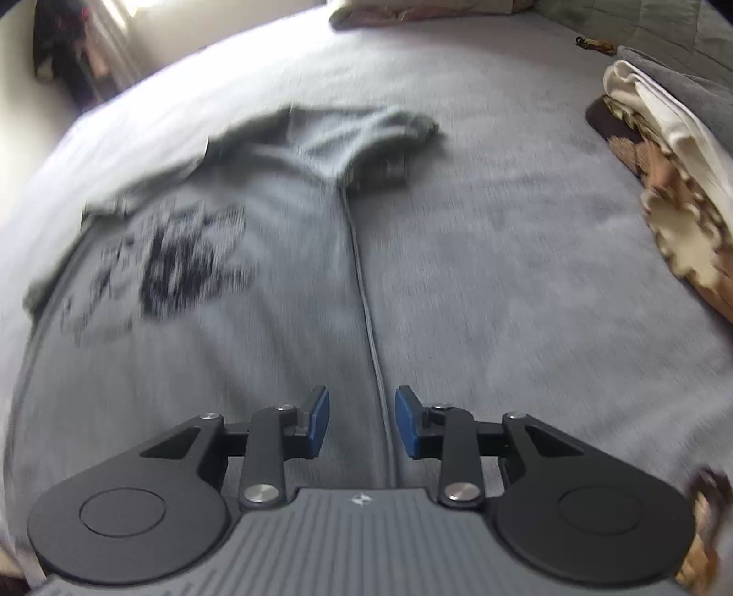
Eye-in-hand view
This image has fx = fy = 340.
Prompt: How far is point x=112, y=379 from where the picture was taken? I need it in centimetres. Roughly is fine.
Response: 22

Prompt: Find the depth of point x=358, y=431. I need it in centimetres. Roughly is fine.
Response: 17

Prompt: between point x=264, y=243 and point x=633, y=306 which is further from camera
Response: point x=264, y=243

